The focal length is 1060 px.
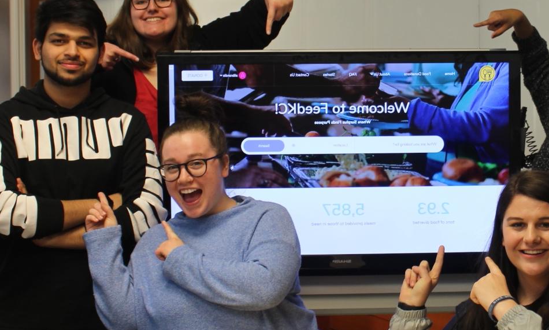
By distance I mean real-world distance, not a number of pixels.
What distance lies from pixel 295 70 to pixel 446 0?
2020 mm

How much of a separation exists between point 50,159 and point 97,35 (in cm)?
39

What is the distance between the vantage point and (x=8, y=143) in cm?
310

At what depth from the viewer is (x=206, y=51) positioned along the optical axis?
3.14 metres

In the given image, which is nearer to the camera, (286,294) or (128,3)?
(286,294)

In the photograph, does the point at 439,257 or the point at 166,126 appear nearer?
the point at 439,257

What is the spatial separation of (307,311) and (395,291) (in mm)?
433

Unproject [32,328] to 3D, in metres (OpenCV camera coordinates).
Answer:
(-0.66, 0.45, 3.05)

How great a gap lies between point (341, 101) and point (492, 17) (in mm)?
707

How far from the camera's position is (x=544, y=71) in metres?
3.54

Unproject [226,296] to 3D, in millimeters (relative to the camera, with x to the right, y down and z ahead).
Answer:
(-113, 313, 2574)

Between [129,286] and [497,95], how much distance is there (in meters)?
1.18

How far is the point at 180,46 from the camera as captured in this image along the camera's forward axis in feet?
11.6

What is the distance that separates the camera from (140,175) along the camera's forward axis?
3.11 metres

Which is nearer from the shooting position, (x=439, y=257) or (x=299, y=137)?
(x=439, y=257)

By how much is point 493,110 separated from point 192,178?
0.93 meters

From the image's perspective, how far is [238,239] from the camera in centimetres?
272

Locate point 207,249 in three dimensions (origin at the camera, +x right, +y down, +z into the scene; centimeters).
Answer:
(-17, 21, 271)

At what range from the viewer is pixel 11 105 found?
3166 mm

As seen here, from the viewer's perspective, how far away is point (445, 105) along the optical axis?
3.07 meters

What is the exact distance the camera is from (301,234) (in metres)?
3.15
